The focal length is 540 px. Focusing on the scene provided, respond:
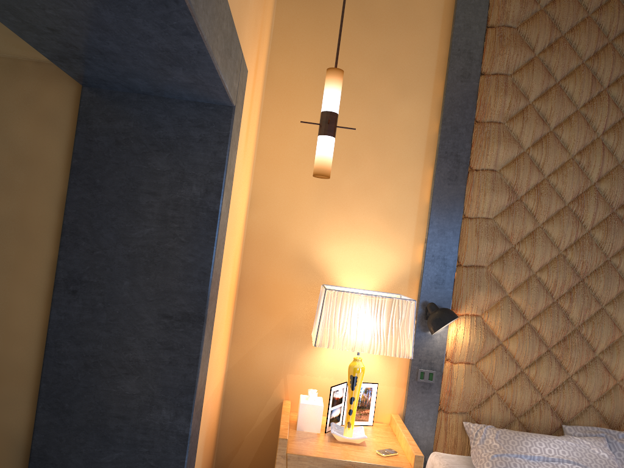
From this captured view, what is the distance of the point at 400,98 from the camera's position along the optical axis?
3334 mm

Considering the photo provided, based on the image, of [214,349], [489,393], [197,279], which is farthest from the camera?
[489,393]

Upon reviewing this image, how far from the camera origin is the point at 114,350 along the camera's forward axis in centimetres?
204

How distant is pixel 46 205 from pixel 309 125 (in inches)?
66.8

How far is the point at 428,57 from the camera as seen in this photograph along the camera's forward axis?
3.34m

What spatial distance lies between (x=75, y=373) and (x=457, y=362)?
2.15 meters

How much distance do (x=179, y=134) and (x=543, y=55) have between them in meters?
2.38

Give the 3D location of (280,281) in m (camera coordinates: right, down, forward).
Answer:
(-0.20, 0.22, 3.30)

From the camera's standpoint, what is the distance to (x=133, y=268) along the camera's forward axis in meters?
2.04

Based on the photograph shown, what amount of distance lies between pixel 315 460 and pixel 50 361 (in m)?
1.29

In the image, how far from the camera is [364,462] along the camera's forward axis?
2.60 metres

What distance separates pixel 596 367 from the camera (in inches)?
127

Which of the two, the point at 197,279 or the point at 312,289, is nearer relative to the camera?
the point at 197,279

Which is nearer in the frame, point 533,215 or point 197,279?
point 197,279

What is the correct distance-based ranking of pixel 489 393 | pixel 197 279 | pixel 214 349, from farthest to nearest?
pixel 489 393
pixel 214 349
pixel 197 279

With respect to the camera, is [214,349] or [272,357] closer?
[214,349]

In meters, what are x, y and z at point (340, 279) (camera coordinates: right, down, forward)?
(0.17, 0.21, 3.30)

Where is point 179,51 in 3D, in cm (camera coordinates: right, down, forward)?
(-38, -55, 154)

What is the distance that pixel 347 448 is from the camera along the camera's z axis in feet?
9.05

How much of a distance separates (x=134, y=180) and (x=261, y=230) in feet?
4.31

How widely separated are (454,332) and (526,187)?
0.97 meters

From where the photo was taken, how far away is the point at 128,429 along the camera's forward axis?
203cm

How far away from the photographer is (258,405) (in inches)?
129
